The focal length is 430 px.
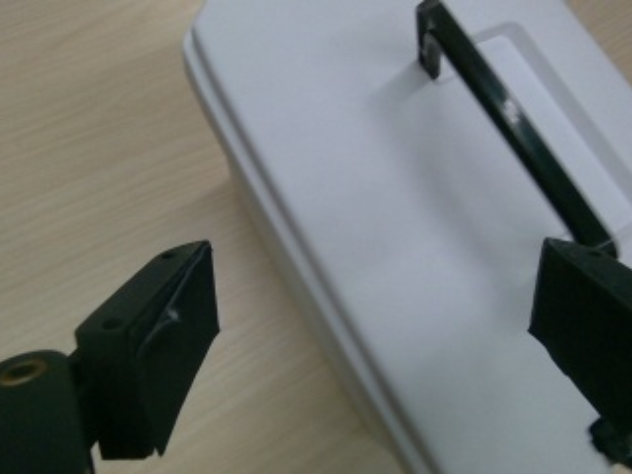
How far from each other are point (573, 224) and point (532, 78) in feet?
0.30

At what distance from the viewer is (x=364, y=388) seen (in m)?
0.15

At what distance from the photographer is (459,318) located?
0.15m

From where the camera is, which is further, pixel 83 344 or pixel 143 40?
pixel 143 40

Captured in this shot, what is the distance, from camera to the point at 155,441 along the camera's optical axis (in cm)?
6.9

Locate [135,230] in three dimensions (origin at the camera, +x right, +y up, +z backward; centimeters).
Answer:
(-11.5, 0.4, -27.8)

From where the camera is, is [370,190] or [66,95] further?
[66,95]

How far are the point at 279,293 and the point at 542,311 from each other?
20.2 centimetres

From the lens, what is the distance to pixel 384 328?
0.481 feet

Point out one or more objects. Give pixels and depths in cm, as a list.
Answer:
- black handle (516,123): 14.5 cm

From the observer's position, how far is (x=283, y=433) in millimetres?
255

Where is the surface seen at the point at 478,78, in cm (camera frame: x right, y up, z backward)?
(5.8, 5.7, -15.0)

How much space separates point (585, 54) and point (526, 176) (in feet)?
0.28

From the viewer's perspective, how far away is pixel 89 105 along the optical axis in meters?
0.30

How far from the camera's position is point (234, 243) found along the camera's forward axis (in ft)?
0.93

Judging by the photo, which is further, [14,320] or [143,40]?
[143,40]

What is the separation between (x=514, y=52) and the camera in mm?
197

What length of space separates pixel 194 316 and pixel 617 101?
0.22 m
